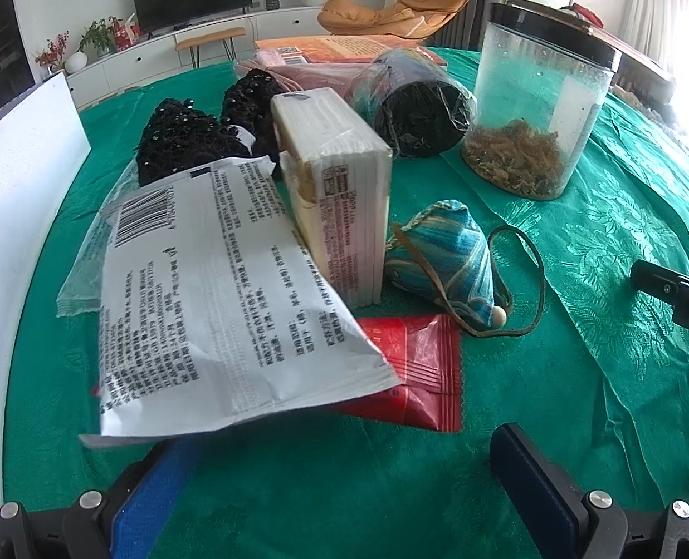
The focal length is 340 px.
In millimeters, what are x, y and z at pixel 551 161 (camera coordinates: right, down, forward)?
(130, -81, 183)

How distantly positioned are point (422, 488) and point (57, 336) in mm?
188

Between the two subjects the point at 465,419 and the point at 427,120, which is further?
the point at 427,120

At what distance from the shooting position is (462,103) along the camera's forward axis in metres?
0.188

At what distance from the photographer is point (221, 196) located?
0.122 m

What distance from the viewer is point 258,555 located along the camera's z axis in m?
0.083

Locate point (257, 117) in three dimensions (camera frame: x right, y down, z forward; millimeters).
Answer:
(-50, -96, 180)

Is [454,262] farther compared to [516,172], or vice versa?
[516,172]

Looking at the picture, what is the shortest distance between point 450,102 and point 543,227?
9.6 cm

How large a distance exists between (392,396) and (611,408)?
4.33 inches

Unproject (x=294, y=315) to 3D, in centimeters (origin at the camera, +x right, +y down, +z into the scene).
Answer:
(-1.3, 0.9, 9.0)

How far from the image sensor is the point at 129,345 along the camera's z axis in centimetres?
8.3

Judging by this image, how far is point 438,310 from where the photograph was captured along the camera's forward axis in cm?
14.3

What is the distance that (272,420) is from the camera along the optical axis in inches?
4.54

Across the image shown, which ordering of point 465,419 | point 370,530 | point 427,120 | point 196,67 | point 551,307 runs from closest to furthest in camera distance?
point 370,530 < point 465,419 < point 551,307 < point 427,120 < point 196,67

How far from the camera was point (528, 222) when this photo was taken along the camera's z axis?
0.611ft

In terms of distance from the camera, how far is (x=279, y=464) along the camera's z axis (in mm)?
105

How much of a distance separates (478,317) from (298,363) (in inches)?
3.21

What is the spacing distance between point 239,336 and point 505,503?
0.350 ft

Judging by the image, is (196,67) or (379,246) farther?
(196,67)

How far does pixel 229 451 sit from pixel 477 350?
10.6 centimetres

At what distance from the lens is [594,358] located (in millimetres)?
129

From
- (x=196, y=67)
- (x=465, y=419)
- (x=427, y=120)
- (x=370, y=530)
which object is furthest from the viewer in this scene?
(x=196, y=67)
